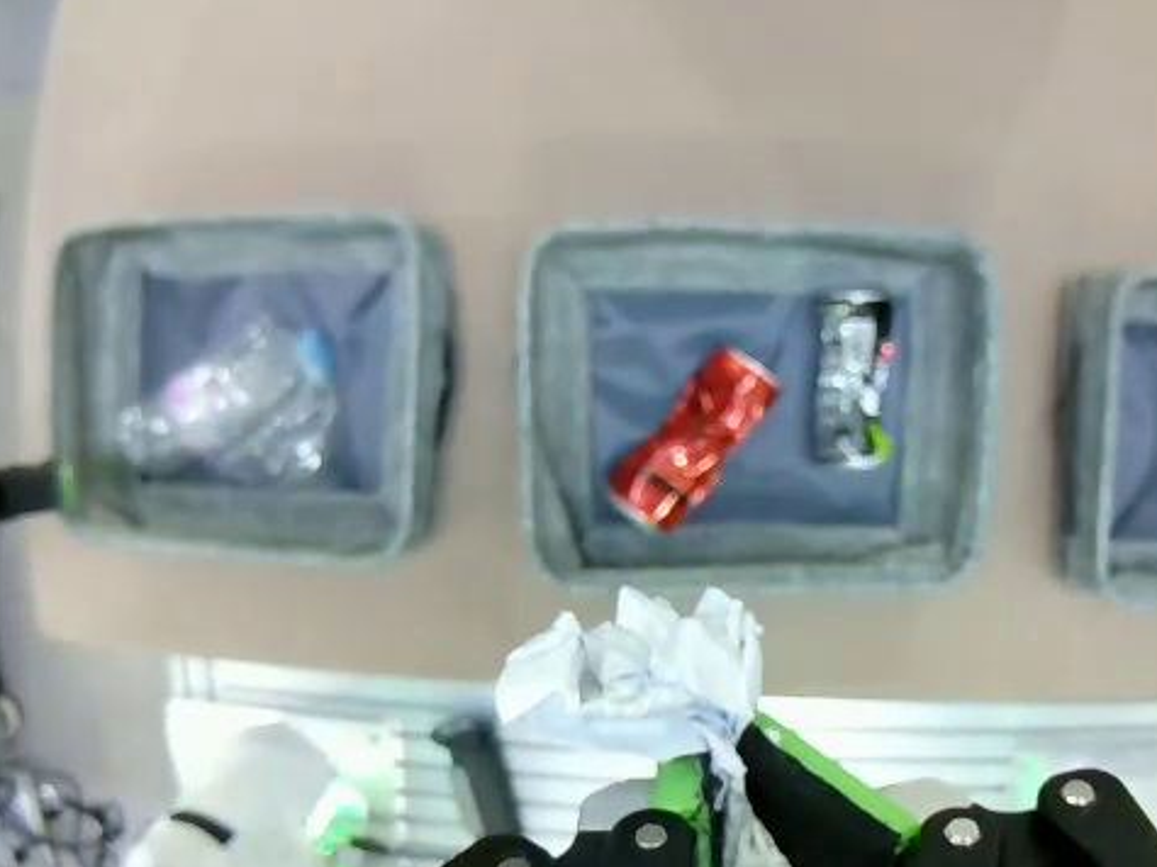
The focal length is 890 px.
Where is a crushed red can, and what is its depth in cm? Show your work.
Position in the image: (673, 471)
Endpoints: (633, 516), (761, 363)
Size in the image = √((761 − 633)² + (516 − 363)²) = 199 px
Physical size ≈ 12.4 cm
Depth = focal length × physical size / size in the image = 890 × 12.4 / 199 = 55.5 cm
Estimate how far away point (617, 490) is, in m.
0.563
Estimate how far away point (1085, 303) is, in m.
0.553
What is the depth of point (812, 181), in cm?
57.8
